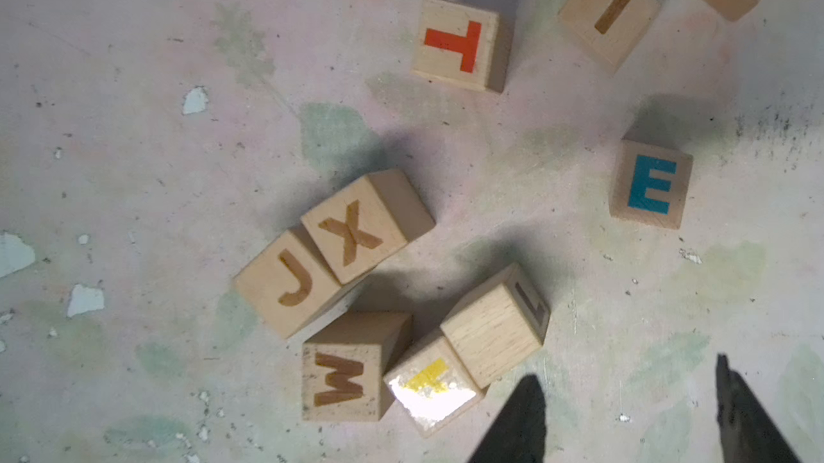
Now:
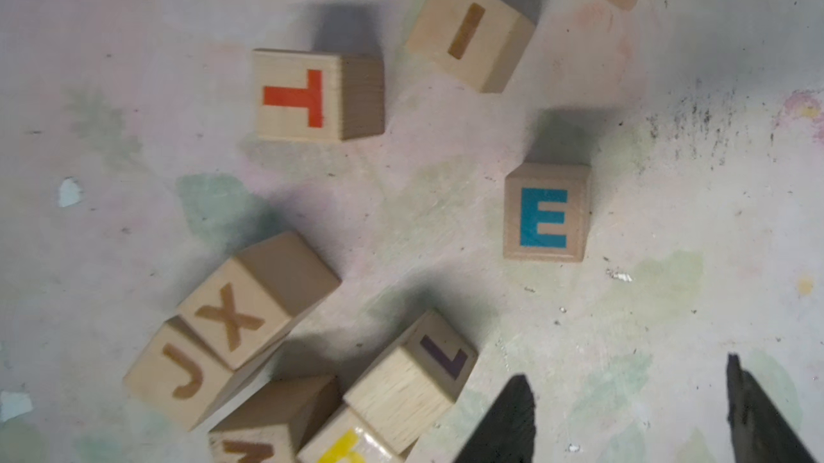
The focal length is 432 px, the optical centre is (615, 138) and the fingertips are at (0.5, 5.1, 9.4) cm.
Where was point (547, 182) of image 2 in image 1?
[660, 152]
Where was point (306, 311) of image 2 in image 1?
[407, 245]
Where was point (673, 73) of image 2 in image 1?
[763, 82]
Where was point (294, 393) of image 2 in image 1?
[382, 320]
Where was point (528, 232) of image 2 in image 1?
[636, 195]
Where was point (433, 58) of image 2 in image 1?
[570, 31]
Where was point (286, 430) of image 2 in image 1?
[379, 351]
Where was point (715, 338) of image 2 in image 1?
[768, 328]
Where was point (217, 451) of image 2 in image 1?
[308, 362]
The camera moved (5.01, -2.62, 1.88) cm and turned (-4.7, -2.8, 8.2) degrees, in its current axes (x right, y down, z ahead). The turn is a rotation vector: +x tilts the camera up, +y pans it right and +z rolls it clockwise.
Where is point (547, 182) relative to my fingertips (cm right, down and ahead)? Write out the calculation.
In image 1: (660, 152)
Lens distortion: small
With the camera's turn undone = (660, 152) rotated by (4.7, 2.8, -8.2) degrees = (680, 108)
Parallax in x = 680 − 547 = 133 px
Pixels from centre = 680 − 615 = 65 px
Depth = (focal length × move right − pixels from centre × move ahead) ÷ parallax = (432 × 5.01 − 65 × 1.88) ÷ 133 = (2164.32 − 122.2) ÷ 133 = 2042.12 ÷ 133 = 15.4 cm
Right of the camera = (x − centre x) × depth ÷ focal length = (547 − 615) × 15.4 ÷ 432 = -2.4 cm
Down from the camera = (y − centre y) × depth ÷ focal length = (182 − 138) × 15.4 ÷ 432 = 1.6 cm
Offset = (right, down, depth) − fingertips = (-2.4, 1.6, 15.4) − (0.5, 5.1, 9.4) = (-2.9, -3.5, 6.0) cm
Between the fingers? no
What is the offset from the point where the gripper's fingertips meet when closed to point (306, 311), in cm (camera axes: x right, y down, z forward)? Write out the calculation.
In image 1: (407, 245)
Lens distortion: small
With the camera's turn undone = (407, 245) rotated by (4.7, 2.8, -8.2) degrees = (450, 232)
Parallax in x = 450 − 306 = 144 px
Pixels from centre = 450 − 615 = -165 px
Depth = (focal length × move right − pixels from centre × move ahead) ÷ parallax = (432 × 5.01 − (-165) × 1.88) ÷ 144 = (2164.32 − (-310.2)) ÷ 144 = 2474.52 ÷ 144 = 17.2 cm
Right of the camera ≈ -12.4 cm
Down from the camera ≈ 6.4 cm
Offset = (right, down, depth) − fingertips = (-12.4, 6.4, 17.2) − (0.5, 5.1, 9.4) = (-12.9, 1.3, 7.8) cm
Between the fingers? no
